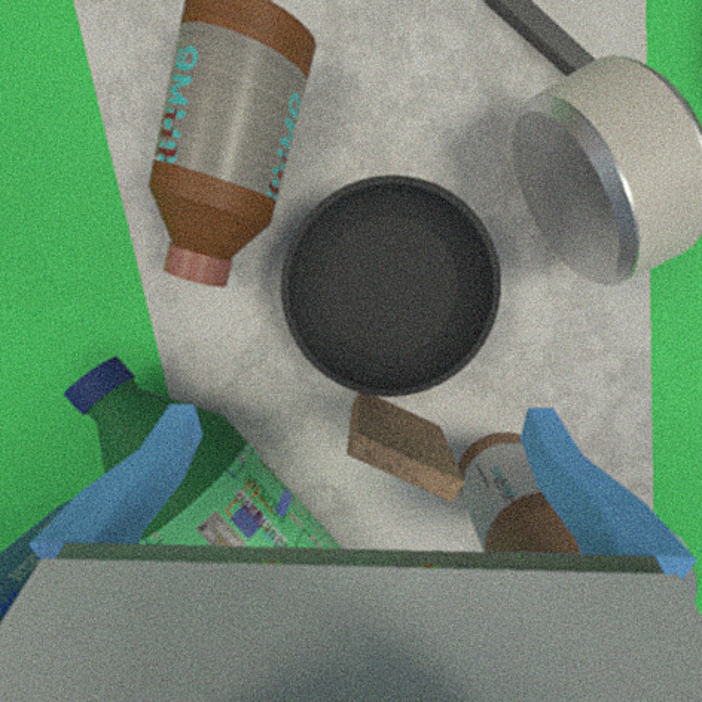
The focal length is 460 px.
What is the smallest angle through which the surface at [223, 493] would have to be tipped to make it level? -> roughly 45°
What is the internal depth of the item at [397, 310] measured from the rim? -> roughly 23 mm
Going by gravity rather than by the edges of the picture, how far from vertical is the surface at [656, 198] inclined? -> roughly 74°
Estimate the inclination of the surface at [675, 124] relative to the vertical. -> roughly 78°
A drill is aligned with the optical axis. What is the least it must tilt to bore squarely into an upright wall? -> roughly 78°
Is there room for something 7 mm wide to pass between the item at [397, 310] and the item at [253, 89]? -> yes
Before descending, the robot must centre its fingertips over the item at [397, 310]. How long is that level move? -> roughly 39 mm
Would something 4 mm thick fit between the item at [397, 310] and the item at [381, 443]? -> yes
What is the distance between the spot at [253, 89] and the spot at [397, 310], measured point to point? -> roughly 120 mm
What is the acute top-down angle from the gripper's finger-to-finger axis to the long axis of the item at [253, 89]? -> roughly 72°
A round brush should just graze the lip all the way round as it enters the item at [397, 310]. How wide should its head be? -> roughly 97 mm
